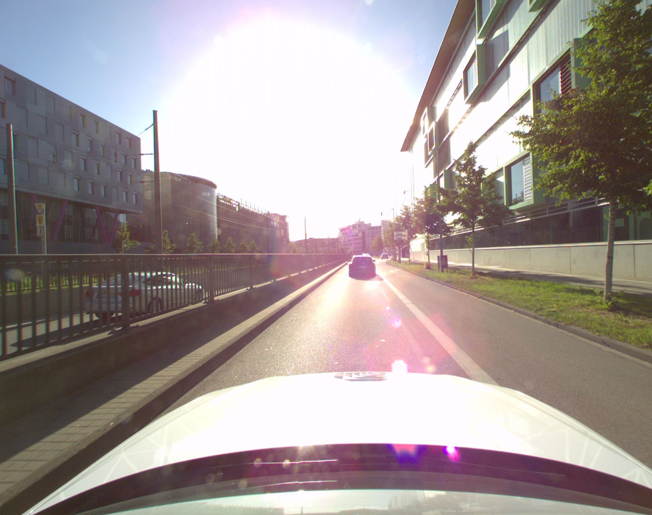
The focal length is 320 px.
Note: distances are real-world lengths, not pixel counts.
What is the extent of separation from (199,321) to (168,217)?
282ft

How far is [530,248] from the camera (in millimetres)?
18850

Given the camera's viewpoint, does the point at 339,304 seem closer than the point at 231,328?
No

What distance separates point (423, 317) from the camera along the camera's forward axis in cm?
730

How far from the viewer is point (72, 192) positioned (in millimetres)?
55683

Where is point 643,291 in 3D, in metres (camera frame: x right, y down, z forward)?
(9.08, 0.97, 8.23)

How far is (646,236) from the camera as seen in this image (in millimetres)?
10690

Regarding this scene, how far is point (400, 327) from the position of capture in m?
6.43

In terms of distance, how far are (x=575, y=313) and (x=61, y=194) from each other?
67478mm

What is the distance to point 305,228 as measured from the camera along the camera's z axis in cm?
6854

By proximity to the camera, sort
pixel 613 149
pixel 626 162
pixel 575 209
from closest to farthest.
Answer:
pixel 613 149 < pixel 626 162 < pixel 575 209

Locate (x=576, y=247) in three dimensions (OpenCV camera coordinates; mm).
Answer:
(12462, -476, 14573)

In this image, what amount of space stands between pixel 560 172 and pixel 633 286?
17.5ft

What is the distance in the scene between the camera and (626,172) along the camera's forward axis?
6339 millimetres

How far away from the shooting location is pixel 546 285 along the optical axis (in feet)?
35.5

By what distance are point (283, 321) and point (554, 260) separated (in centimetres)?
1638

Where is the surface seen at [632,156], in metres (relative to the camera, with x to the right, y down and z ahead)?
(6.55, -2.12, 6.12)

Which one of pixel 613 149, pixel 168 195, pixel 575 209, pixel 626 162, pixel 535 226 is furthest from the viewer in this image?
pixel 168 195

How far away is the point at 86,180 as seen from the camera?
58.4m

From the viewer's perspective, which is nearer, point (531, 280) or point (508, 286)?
point (508, 286)

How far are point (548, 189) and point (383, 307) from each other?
5.62m

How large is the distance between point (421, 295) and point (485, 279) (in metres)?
5.22
